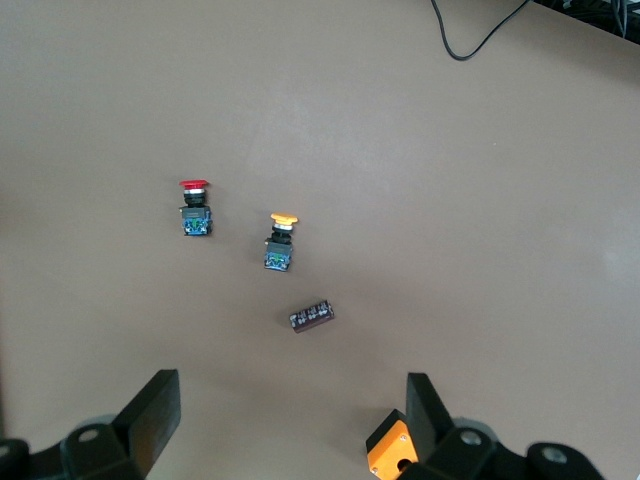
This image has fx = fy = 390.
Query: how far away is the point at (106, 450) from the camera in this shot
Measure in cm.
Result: 10.2 centimeters.
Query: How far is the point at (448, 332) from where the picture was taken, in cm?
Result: 59.5 centimeters.
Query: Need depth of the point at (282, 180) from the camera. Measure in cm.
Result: 56.9 centimeters.
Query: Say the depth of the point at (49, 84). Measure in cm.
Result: 55.4 centimeters.
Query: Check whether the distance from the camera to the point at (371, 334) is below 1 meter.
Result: Yep.
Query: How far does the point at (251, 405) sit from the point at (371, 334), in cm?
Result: 22.3 centimeters.
